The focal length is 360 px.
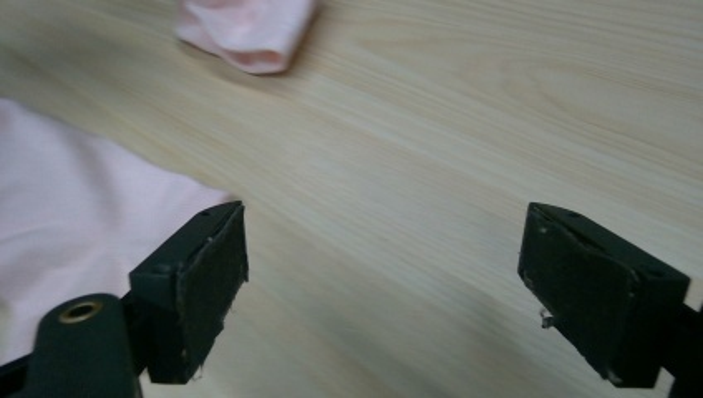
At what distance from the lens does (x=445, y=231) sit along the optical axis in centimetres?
13.7

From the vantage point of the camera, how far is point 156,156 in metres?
0.179

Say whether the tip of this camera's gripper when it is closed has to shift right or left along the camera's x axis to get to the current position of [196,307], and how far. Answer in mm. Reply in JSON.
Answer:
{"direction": "left", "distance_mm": 39}

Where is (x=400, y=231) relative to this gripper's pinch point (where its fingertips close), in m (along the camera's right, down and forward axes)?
(0.010, 0.006, 0.027)

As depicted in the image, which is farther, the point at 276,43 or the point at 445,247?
the point at 276,43

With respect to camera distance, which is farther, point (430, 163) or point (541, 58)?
point (541, 58)

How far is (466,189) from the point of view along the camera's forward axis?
145 millimetres

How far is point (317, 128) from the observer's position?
17.3 cm

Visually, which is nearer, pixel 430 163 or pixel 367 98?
pixel 430 163

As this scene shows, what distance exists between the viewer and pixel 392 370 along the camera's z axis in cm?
11.4

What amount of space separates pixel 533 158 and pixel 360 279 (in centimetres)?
8.7

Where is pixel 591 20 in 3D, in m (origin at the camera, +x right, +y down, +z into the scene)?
(0.126, -0.094, 0.188)

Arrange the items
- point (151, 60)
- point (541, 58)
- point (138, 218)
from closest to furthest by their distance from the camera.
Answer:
1. point (138, 218)
2. point (541, 58)
3. point (151, 60)

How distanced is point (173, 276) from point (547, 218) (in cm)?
8.1

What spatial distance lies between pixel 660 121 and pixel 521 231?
0.082 metres

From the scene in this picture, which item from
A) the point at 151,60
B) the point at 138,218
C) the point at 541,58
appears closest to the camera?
the point at 138,218

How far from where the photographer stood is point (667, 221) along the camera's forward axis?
12.7cm

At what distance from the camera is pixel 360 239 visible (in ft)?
0.458

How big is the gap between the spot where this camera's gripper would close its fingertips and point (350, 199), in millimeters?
39

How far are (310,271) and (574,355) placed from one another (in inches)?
3.54

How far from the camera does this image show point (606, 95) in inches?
6.32

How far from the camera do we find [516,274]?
0.409ft

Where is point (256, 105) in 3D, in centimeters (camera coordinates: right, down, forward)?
(-5.0, -4.9, 18.8)

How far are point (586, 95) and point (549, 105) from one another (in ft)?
0.057

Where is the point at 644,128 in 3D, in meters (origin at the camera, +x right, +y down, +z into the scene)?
(0.122, -0.029, 0.149)

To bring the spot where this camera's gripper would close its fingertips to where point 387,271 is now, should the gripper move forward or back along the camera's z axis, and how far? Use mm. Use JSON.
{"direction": "forward", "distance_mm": 19}

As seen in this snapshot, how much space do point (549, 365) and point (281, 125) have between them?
5.76 inches
